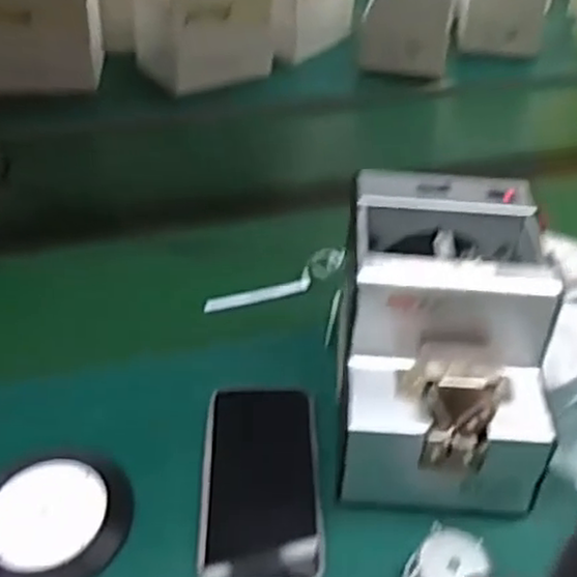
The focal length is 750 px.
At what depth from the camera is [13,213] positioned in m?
0.78

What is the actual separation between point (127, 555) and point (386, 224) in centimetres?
26.5

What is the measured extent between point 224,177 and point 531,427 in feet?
2.13

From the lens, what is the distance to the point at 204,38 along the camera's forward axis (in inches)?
35.57

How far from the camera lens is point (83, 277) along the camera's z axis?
70.6 centimetres

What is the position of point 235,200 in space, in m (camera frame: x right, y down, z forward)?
(-0.072, -0.122, 1.028)

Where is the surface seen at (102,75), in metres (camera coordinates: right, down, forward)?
(-0.250, -0.287, 0.997)

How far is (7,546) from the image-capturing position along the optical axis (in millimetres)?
467

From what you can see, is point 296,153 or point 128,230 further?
point 296,153

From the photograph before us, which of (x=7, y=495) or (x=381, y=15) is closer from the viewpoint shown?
(x=7, y=495)

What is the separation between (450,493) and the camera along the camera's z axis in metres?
0.49

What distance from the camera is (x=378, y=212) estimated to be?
50.9 cm

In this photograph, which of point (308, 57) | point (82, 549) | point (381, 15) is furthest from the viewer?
point (308, 57)

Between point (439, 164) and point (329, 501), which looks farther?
point (439, 164)

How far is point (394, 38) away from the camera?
3.062 feet

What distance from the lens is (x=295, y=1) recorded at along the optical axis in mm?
965

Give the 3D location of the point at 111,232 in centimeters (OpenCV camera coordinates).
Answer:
(-21.2, -6.9, 90.8)

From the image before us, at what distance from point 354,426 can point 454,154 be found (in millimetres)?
706

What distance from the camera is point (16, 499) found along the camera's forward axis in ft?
1.61

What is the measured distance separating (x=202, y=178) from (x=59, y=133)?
222mm

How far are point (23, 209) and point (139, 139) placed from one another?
186mm

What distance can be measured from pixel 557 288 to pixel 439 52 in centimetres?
61.9

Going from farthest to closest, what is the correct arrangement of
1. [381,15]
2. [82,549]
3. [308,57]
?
[308,57]
[381,15]
[82,549]
